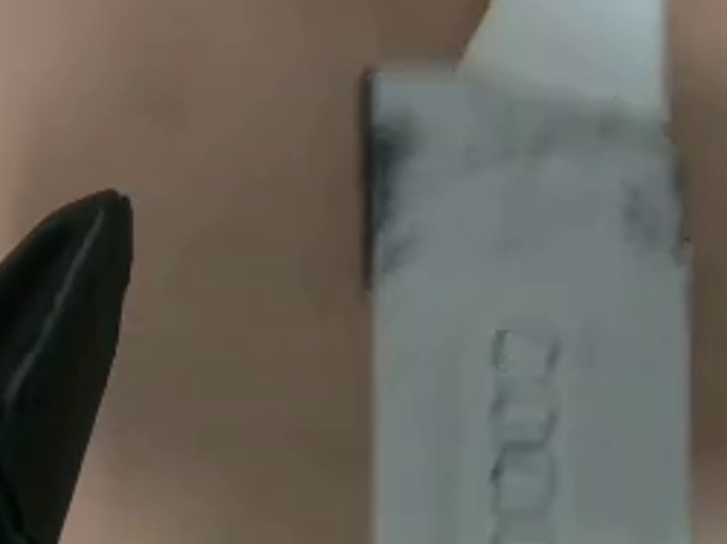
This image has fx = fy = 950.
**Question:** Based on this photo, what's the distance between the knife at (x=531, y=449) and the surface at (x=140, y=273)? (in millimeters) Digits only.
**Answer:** 66

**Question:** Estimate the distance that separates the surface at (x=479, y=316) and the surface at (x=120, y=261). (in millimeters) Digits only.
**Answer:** 49

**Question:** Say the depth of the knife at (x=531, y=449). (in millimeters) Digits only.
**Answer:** 131

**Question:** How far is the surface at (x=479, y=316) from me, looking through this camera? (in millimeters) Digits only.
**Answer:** 134

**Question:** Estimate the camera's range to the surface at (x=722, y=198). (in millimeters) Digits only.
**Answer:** 146

